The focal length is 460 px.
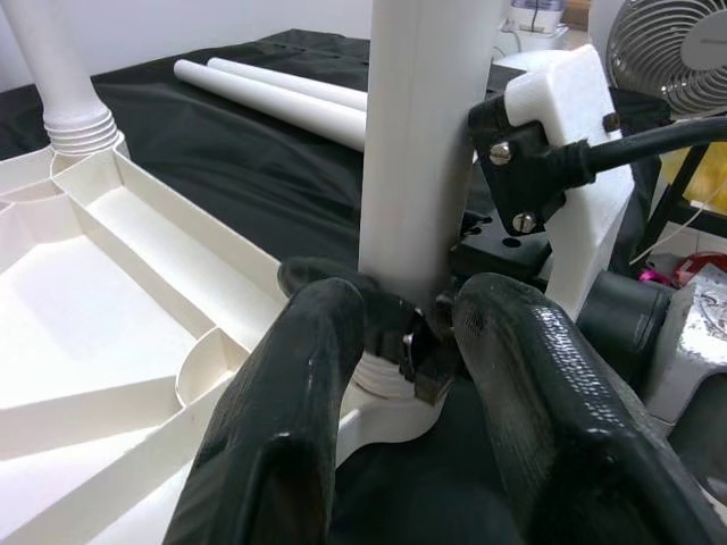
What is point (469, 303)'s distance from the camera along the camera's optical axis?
91 mm

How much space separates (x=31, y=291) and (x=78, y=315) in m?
0.047

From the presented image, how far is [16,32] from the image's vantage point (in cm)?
34.0

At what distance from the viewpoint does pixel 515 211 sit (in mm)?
135

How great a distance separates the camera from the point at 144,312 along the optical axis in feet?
0.877

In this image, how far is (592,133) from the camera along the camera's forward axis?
0.432ft

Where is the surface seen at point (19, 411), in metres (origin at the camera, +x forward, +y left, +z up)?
(0.190, 0.145, -0.057)

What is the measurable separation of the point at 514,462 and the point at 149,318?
24.4 centimetres

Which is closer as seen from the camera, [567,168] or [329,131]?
[567,168]

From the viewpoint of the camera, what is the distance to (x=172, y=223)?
329 mm

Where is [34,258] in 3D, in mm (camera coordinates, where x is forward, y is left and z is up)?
(315, 230, 11)

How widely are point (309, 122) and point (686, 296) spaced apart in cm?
37.9

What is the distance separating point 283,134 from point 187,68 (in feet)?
0.647

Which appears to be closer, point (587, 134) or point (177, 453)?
point (587, 134)

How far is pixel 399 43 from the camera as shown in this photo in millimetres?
128

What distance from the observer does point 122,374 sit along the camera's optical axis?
232 millimetres

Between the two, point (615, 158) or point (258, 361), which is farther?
point (615, 158)

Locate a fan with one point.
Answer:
(671, 44)
